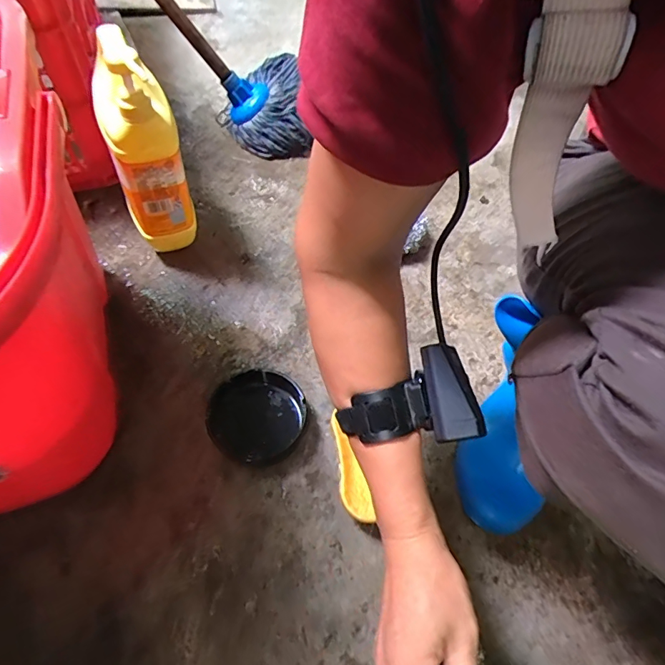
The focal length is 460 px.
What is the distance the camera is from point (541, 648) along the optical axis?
1.335ft

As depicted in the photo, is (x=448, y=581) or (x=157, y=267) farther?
(x=157, y=267)

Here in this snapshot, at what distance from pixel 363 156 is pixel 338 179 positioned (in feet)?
0.187

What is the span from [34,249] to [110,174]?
54.3 centimetres

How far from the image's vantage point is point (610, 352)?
18.6cm

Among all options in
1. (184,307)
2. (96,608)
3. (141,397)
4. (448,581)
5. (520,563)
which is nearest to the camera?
(448,581)

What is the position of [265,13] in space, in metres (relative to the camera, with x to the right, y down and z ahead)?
(-0.167, -0.798, 1.159)

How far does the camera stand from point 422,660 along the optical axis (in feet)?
0.885

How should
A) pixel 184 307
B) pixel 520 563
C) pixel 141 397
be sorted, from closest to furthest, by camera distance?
pixel 520 563 → pixel 141 397 → pixel 184 307

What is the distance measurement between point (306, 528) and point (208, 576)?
0.097 metres

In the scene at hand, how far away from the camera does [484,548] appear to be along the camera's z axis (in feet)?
1.462

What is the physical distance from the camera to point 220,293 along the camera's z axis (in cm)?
59.8

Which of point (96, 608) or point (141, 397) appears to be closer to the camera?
point (96, 608)

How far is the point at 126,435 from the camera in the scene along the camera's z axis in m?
0.480

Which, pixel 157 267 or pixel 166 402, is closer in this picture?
pixel 166 402

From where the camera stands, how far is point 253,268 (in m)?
0.624

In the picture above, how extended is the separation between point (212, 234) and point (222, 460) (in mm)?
319

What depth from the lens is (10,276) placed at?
0.218 metres

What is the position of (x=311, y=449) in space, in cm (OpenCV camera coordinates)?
(-2.2, 12.4, 49.1)

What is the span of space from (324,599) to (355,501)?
0.295 ft

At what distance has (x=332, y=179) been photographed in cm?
26.7

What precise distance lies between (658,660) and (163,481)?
1.577 ft

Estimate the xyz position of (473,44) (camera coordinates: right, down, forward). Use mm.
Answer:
(48, -98, 157)
